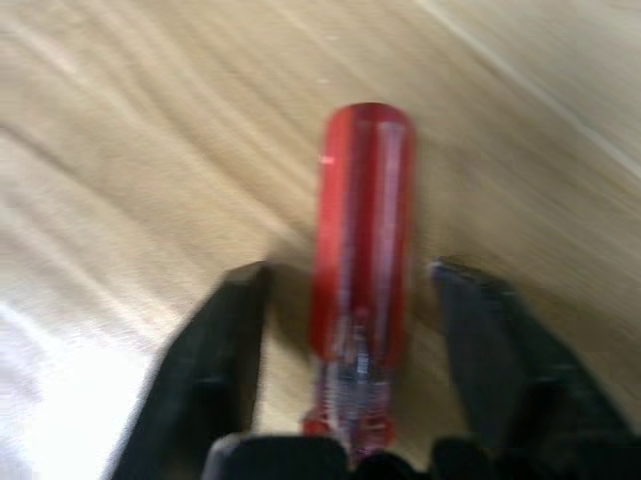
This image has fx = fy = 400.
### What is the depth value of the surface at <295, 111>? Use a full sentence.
The surface at <295, 111> has a depth from the camera of 11.6 centimetres.

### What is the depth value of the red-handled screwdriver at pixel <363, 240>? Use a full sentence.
The red-handled screwdriver at pixel <363, 240> has a depth from the camera of 9.5 centimetres.

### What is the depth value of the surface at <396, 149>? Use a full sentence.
The surface at <396, 149> has a depth from the camera of 10.1 centimetres.

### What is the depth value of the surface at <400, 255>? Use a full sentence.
The surface at <400, 255> has a depth from the camera of 9.6 centimetres.

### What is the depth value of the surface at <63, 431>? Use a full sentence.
The surface at <63, 431> has a depth from the camera of 10.5 centimetres.

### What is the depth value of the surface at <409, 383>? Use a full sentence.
The surface at <409, 383> has a depth from the camera of 10.2 centimetres.

